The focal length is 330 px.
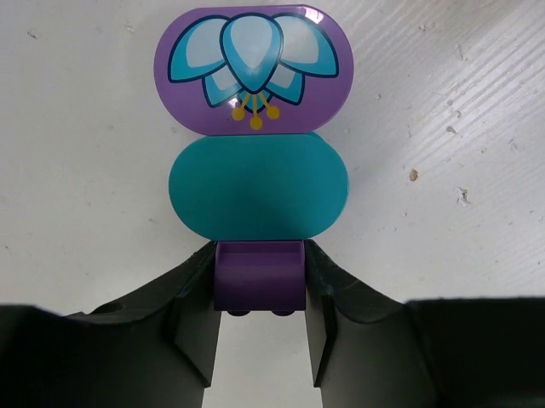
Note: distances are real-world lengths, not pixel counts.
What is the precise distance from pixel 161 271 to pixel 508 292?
0.20 m

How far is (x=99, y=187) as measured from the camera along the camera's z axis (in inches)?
6.60

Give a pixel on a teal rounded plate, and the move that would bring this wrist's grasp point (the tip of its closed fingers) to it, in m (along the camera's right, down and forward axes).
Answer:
(259, 187), offset (0.000, -0.024, -0.034)

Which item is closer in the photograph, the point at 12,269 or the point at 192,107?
the point at 192,107

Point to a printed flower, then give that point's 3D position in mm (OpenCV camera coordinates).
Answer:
[254, 73], at (-7, -43, 105)

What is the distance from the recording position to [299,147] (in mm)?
112

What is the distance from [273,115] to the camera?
0.11 meters

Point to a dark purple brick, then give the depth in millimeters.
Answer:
(259,277), 113 millimeters

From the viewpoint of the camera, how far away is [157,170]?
16.1 cm

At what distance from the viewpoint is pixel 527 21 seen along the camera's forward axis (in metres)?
0.12

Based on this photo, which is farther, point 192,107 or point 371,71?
point 371,71

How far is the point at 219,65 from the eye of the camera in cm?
10.4

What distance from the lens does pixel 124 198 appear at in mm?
170

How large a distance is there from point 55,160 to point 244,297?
0.12 metres

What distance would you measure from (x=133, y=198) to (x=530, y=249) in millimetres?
204

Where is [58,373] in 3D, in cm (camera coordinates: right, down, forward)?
(-2.7, 2.0, 4.1)

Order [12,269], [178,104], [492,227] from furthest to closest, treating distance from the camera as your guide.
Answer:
1. [12,269]
2. [492,227]
3. [178,104]

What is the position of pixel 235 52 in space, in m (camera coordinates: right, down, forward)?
(-0.012, -0.049, 0.103)

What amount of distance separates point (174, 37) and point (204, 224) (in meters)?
0.06

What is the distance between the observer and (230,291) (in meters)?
0.11
